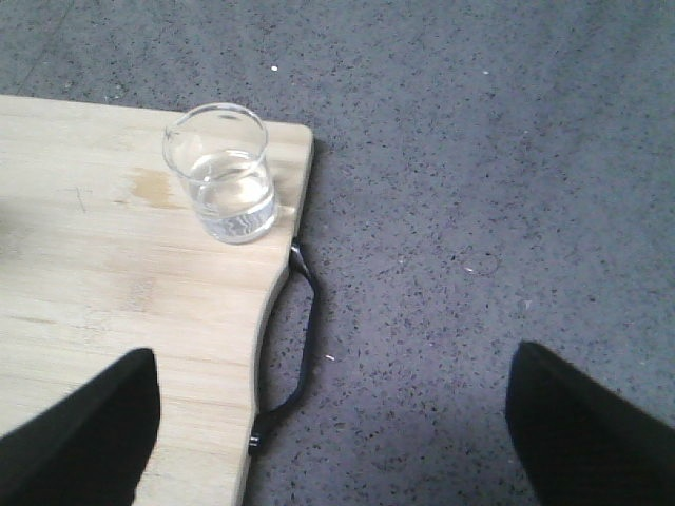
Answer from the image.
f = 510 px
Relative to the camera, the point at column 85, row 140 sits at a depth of 32 cm.
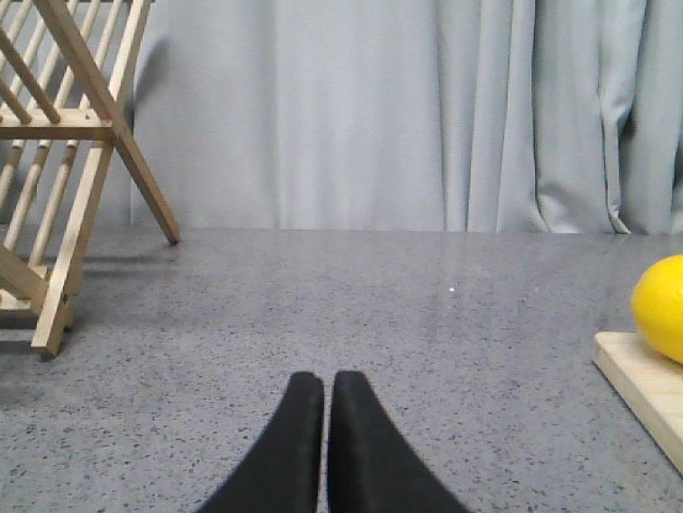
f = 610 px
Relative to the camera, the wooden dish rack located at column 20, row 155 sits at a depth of 48 cm.
